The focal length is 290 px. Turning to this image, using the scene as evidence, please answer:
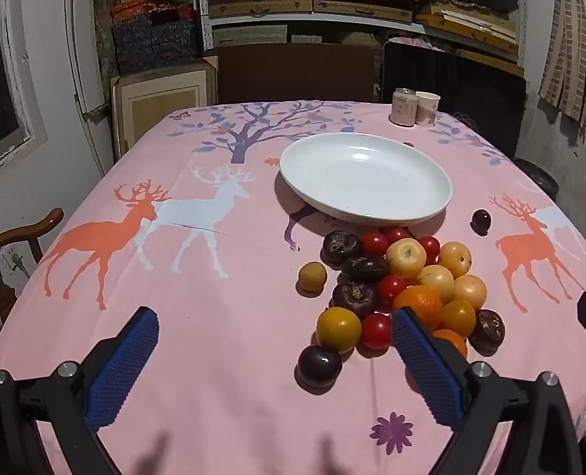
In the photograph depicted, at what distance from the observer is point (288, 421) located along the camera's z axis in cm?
17.6

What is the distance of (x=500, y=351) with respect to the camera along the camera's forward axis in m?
0.207

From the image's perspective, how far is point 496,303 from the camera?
9.90 inches

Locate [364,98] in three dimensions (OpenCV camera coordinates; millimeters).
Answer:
(398, -747, 1375)

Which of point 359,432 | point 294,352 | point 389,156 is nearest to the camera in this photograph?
point 359,432

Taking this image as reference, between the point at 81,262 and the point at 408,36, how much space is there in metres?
1.725

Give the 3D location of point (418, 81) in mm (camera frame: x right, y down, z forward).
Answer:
(667, -803, 1217)

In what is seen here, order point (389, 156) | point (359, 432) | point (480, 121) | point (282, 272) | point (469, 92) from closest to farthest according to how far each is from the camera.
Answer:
point (359, 432)
point (282, 272)
point (389, 156)
point (469, 92)
point (480, 121)

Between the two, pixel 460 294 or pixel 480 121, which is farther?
pixel 480 121

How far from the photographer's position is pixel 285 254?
0.311 m

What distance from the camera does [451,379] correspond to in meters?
0.066

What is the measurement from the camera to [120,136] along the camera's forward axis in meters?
1.378

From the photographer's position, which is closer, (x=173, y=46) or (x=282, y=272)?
(x=282, y=272)

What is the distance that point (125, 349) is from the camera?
0.252ft

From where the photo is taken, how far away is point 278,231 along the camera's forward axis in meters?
0.340

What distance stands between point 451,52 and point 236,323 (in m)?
1.815

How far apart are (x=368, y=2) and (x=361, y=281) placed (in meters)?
1.530

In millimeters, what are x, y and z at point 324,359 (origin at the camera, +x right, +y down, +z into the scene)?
(24, 88, 193)

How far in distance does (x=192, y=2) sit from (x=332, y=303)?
1.884m

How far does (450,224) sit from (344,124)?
0.383 metres

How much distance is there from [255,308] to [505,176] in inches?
21.71

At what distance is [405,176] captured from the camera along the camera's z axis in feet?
1.420

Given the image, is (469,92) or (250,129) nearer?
(250,129)
